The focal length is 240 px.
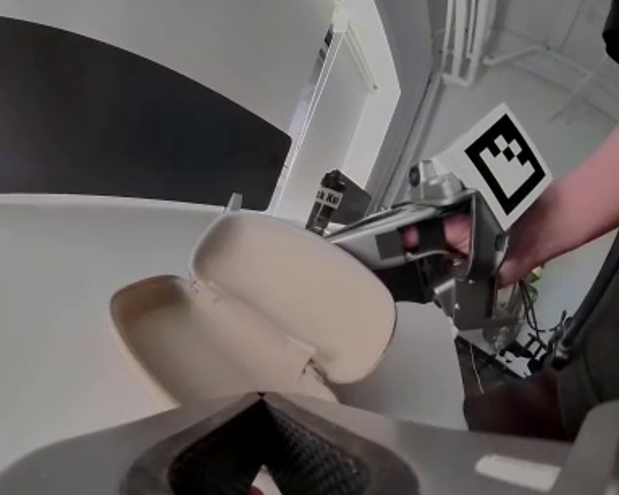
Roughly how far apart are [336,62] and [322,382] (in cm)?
141.0

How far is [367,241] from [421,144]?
314.5 cm

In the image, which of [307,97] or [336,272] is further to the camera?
[307,97]

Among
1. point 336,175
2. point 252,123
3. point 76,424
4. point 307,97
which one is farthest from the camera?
point 307,97

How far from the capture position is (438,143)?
9.081 ft

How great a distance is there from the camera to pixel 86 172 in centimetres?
27.7

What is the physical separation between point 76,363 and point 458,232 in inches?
10.62

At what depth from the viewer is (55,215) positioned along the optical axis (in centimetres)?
22.5

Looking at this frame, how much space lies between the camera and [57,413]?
65 mm

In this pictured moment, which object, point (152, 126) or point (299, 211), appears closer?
point (152, 126)

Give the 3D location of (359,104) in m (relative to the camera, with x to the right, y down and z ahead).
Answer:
(0.354, -0.958, 1.567)

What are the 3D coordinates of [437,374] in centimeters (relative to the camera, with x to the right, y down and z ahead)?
(17.2, 15.9, 28.3)

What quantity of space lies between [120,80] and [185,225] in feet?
0.84

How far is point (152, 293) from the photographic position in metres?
0.16

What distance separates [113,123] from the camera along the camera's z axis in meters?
0.29

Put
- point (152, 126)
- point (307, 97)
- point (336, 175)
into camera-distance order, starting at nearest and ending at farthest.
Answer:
point (152, 126) → point (336, 175) → point (307, 97)

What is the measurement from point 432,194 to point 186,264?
0.865 ft

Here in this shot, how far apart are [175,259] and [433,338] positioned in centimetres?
42.1

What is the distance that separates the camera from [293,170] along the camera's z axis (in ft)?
3.94

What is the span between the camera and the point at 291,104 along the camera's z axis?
94.0 centimetres

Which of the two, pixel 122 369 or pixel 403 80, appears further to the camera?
pixel 403 80

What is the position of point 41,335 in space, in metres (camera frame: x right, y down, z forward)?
(-0.172, 0.053, 0.094)

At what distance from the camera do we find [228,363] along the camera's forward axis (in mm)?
153
